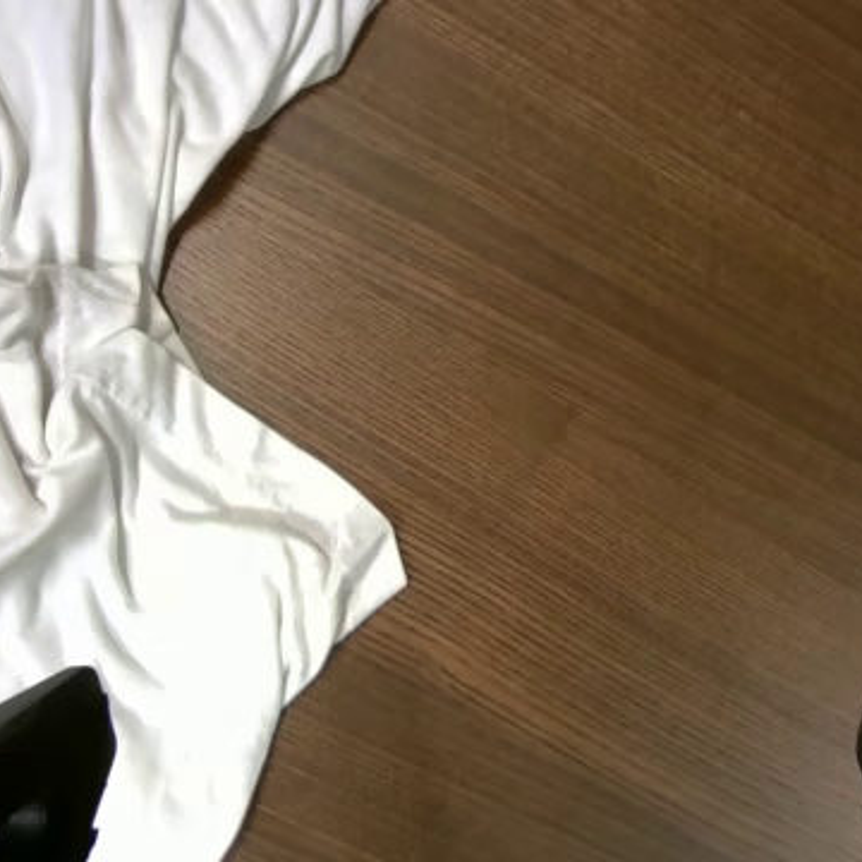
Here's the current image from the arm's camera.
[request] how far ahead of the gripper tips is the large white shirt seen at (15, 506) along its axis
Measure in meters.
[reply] 0.115 meters
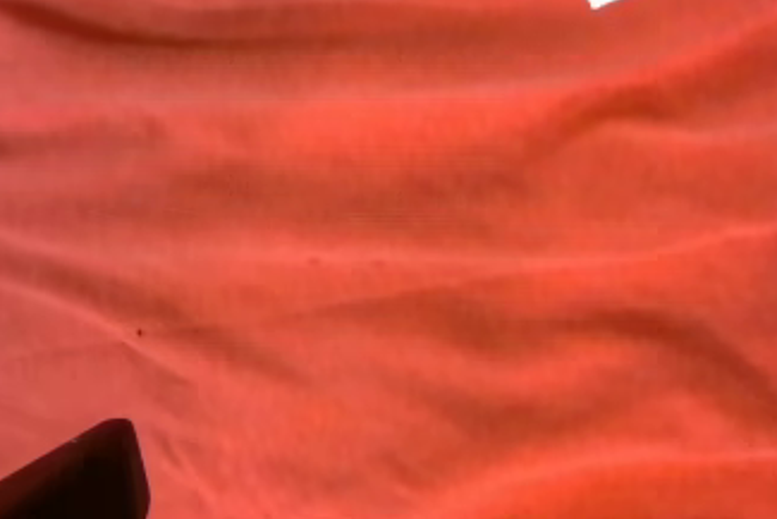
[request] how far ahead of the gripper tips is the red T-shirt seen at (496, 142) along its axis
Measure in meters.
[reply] 0.111 meters
